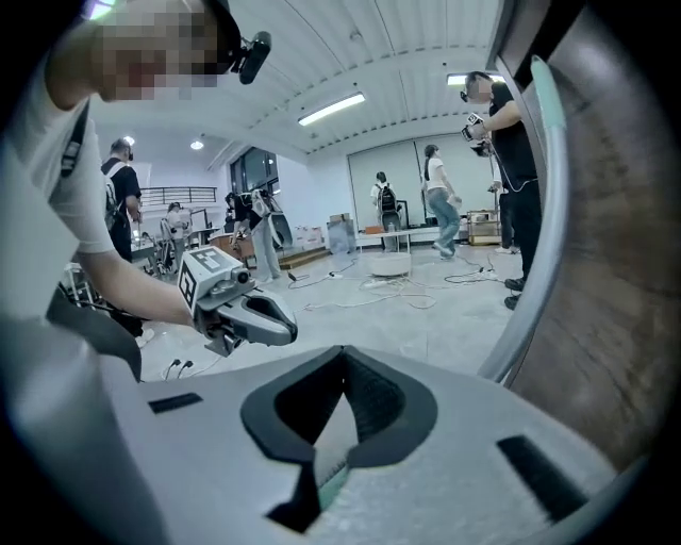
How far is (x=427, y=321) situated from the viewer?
783 millimetres

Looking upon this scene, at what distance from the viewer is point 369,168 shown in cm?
379.4

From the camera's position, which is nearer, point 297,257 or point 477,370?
point 477,370

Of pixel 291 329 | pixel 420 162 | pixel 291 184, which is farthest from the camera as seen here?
pixel 291 184

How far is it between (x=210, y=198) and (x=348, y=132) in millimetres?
7478

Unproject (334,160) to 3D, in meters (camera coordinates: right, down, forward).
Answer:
(-0.193, -2.901, 3.928)

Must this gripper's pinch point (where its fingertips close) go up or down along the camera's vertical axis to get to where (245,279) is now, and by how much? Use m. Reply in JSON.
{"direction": "up", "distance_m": 0.032}

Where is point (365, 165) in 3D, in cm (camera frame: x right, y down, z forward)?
(62.9, -265.9, 381.4)

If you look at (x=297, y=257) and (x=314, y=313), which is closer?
(x=314, y=313)

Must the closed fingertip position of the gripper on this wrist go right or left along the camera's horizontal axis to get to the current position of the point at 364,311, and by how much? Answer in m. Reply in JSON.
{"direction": "right", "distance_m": 0.156}

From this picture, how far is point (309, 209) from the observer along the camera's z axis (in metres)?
4.608

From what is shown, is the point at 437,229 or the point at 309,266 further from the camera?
the point at 437,229

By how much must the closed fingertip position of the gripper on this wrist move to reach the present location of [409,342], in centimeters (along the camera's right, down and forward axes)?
(31.7, 29.8, 56.0)

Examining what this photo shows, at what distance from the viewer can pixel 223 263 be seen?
21.3cm

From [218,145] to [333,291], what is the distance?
8.022m

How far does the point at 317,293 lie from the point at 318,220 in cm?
351.5

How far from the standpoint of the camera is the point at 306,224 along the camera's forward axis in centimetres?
476.9

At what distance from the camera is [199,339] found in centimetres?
82.0

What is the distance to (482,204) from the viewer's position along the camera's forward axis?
9.305 feet

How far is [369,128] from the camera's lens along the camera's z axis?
3154mm

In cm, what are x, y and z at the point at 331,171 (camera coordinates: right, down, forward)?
(-28.4, -260.7, 406.4)

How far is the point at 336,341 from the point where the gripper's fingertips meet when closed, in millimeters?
730

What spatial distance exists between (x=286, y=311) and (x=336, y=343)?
23.89 inches

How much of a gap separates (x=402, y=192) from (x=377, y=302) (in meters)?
3.492

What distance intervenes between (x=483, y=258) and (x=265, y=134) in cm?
461.6

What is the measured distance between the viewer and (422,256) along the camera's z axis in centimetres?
241.9

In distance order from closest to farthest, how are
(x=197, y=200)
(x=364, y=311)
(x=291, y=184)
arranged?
(x=364, y=311)
(x=291, y=184)
(x=197, y=200)
